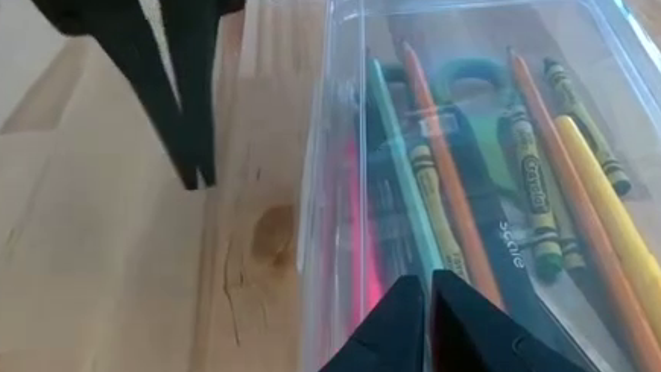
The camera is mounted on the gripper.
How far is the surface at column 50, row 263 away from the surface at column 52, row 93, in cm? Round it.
9 centimetres
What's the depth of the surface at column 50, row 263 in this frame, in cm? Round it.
16 centimetres
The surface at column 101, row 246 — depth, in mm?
165 millimetres
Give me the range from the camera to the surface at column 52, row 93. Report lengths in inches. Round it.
8 inches
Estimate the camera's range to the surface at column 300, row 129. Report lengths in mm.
191 millimetres
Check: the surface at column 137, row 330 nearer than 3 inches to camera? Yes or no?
No
